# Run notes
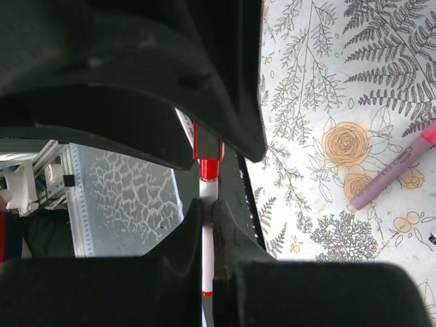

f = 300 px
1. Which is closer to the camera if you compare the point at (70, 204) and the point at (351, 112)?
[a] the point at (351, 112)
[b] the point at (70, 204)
[a] the point at (351, 112)
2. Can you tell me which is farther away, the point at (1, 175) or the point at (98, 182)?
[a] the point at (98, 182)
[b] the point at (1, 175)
[b] the point at (1, 175)
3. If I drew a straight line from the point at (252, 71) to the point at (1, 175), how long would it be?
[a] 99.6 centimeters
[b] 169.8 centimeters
[a] 99.6 centimeters
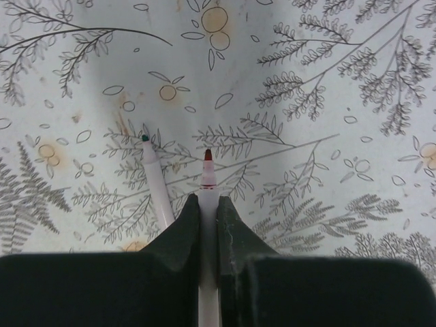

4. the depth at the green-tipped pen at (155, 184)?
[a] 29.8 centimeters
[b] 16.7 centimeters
[b] 16.7 centimeters
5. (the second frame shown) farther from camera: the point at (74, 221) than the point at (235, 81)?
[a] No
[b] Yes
[b] Yes
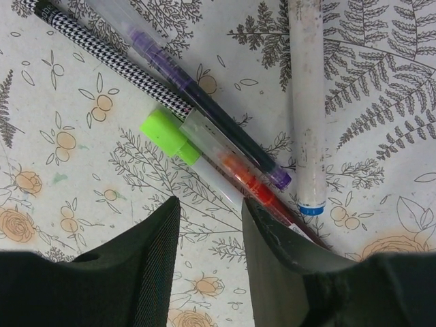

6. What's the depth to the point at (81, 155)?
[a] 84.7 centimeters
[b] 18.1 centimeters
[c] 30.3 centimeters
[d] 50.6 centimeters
[b] 18.1 centimeters
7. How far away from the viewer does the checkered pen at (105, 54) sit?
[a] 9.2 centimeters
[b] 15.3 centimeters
[b] 15.3 centimeters
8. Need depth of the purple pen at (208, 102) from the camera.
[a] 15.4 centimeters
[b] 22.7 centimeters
[a] 15.4 centimeters
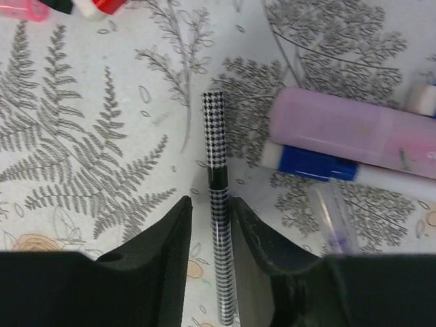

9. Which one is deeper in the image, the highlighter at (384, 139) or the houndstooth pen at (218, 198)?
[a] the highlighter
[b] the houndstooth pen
[b] the houndstooth pen
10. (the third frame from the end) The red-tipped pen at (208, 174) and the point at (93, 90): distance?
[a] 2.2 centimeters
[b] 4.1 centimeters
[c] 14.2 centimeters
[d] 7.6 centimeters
[d] 7.6 centimeters
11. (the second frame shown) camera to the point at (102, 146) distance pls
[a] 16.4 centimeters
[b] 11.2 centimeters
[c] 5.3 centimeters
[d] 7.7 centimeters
[a] 16.4 centimeters
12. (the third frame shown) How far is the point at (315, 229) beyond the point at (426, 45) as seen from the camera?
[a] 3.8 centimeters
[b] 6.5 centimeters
[a] 3.8 centimeters
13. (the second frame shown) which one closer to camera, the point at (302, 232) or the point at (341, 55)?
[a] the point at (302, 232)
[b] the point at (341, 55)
[b] the point at (341, 55)
